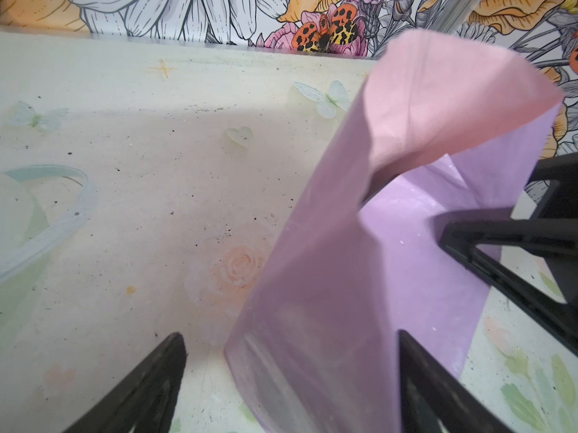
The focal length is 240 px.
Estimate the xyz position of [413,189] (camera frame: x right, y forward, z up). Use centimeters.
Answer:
(6.5, 12.7, 1.4)

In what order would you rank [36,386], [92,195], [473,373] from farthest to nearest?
1. [473,373]
2. [92,195]
3. [36,386]

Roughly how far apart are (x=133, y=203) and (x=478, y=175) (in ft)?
0.853

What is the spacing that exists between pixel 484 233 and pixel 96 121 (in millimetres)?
340

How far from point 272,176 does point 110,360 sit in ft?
0.692

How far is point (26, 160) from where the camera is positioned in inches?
8.38

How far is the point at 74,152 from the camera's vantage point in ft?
0.753

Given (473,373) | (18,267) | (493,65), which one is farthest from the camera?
(473,373)

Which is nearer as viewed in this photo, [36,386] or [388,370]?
[388,370]

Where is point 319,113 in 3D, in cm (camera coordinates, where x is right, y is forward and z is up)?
(4.8, 38.1, 15.3)

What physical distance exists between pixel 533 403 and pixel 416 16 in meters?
0.666

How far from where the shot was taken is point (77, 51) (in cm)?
28.6

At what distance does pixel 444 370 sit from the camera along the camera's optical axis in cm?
7.3

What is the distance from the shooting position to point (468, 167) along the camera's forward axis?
12.0 cm

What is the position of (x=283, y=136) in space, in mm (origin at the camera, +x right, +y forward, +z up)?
(-8, 330, 103)

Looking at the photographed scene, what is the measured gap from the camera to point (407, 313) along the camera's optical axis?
10.9 centimetres

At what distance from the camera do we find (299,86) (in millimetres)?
396

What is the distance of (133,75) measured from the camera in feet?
0.971

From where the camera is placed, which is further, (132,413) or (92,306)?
(92,306)

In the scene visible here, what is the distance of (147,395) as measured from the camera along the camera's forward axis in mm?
73

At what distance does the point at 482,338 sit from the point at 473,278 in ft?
0.721

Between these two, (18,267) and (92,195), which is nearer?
(18,267)

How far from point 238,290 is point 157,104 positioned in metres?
0.227
